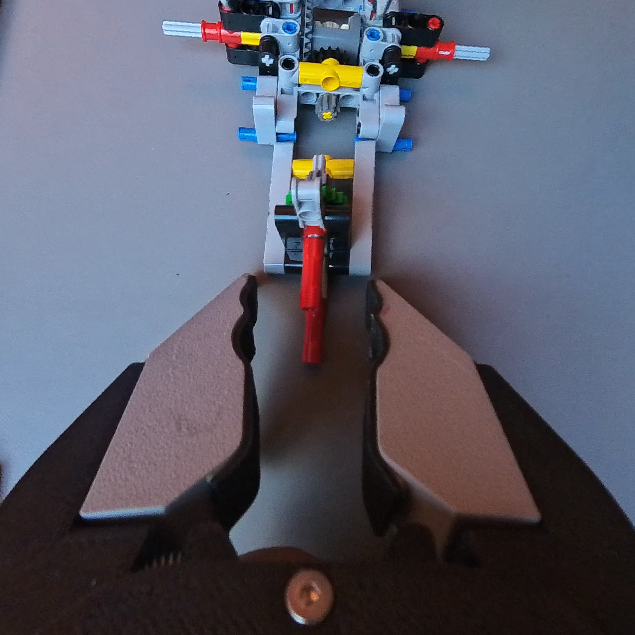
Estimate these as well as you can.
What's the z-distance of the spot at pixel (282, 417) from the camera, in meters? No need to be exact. 0.14 m from the camera.
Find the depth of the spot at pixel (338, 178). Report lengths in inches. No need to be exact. About 6 in from the camera.
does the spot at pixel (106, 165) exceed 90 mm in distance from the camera Yes.
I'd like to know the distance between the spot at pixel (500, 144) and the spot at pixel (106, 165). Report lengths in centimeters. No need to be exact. About 17 cm apart.
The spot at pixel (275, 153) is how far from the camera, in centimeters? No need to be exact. Depth: 16 cm.
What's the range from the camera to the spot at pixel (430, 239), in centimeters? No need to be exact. Maybe 16 cm.
